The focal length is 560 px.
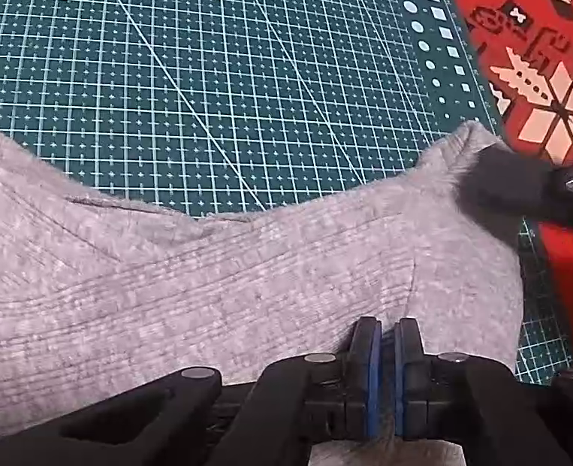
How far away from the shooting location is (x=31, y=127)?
0.561ft

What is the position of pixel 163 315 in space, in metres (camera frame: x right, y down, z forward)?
(-0.033, 0.021, 0.143)

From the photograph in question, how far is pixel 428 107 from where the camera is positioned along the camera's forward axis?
0.802 ft

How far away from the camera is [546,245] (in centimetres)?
24.0

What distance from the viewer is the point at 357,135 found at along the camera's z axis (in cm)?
22.2

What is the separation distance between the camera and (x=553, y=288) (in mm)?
230

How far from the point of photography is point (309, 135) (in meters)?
0.21

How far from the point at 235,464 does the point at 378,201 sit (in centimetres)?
12.2

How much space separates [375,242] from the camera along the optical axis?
0.17 m

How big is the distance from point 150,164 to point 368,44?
0.12 meters

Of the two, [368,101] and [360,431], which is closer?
[360,431]

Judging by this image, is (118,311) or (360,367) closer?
(360,367)

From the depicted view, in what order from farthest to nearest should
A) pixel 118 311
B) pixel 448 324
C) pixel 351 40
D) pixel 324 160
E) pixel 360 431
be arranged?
pixel 351 40 → pixel 324 160 → pixel 448 324 → pixel 118 311 → pixel 360 431

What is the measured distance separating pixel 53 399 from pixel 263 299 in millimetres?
63

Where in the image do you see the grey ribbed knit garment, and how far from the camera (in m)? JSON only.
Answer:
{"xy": [93, 273], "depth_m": 0.140}

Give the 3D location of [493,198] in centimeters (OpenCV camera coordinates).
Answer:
(7.3, -1.2, 18.8)

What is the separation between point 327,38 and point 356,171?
0.07 metres

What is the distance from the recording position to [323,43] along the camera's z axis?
236mm
